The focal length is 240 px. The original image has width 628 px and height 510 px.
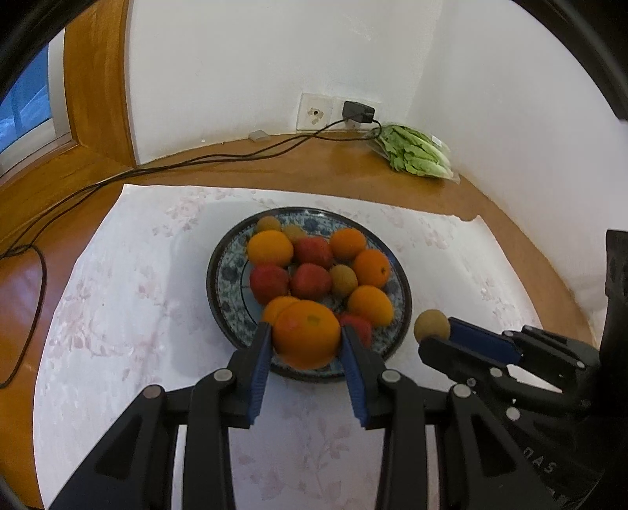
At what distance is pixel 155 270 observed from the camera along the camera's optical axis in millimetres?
191

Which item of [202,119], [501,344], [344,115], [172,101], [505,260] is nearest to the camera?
[501,344]

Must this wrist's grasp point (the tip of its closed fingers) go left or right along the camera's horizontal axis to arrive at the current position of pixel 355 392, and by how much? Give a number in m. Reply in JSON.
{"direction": "right", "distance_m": 0.020}

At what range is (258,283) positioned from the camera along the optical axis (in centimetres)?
17.0

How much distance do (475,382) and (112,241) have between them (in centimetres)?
32.6

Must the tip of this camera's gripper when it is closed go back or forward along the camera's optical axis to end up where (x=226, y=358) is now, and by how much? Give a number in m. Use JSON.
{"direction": "forward", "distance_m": 0.028}

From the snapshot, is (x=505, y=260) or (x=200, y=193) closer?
(x=200, y=193)

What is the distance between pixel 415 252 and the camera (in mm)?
271

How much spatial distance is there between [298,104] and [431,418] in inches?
20.96

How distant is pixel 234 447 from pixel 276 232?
167 millimetres

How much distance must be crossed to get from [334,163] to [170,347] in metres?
0.382

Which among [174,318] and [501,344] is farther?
[174,318]

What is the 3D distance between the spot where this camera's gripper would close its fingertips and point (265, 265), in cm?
6.8

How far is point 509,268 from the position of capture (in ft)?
0.950

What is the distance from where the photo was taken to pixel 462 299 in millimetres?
236

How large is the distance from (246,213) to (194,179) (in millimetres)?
118

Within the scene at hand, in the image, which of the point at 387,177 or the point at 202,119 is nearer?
the point at 202,119

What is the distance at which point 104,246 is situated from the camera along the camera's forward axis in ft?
0.643

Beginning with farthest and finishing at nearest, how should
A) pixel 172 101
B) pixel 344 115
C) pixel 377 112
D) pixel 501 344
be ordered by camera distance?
pixel 377 112
pixel 344 115
pixel 172 101
pixel 501 344

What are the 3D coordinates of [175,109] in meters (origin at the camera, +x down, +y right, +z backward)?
(-0.260, -0.210, -0.289)

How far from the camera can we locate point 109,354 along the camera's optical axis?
0.134 m

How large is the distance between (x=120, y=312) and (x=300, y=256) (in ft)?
0.536

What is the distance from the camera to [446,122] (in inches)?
20.50

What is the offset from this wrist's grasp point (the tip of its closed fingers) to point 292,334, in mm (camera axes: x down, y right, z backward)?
(-5, -5, 24)

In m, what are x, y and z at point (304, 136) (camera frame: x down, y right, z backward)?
(-0.280, 0.000, -0.458)

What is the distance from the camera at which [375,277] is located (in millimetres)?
193

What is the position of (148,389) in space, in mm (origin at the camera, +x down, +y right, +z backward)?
(43, -55, -64)
